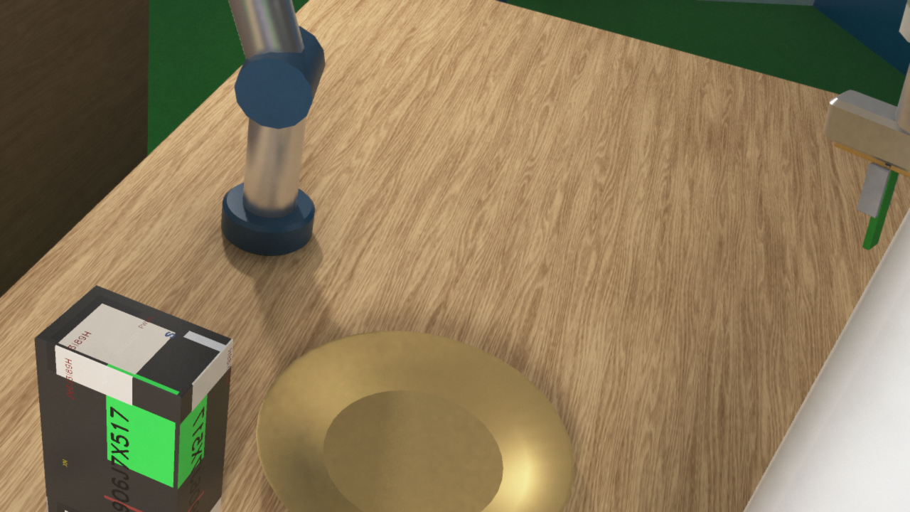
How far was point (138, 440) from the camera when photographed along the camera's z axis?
63.8cm

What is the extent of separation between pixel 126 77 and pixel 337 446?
46.82 inches

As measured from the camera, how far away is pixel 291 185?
982 mm

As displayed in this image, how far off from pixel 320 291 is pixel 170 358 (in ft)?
1.15

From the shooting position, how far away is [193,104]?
271.6 centimetres

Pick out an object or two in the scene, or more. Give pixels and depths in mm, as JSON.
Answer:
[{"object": "box", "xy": [131, 408], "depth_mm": 624}]

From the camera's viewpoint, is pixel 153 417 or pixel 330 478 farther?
pixel 330 478

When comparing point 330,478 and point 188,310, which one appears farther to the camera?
point 188,310

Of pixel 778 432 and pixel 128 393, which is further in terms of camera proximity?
pixel 778 432

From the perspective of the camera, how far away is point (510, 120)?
51.89 inches

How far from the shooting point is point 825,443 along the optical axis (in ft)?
1.27

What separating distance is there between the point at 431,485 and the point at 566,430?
12.5 cm

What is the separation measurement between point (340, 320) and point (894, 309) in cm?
65.2

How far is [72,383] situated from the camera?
24.84 inches

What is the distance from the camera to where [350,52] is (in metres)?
1.39

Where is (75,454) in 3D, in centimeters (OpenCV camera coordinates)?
(-24.8, 12.9, 66.8)

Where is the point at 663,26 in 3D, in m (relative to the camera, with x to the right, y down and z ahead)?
(0.770, -0.846, 3.783)

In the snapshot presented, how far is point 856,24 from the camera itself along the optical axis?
4055 millimetres
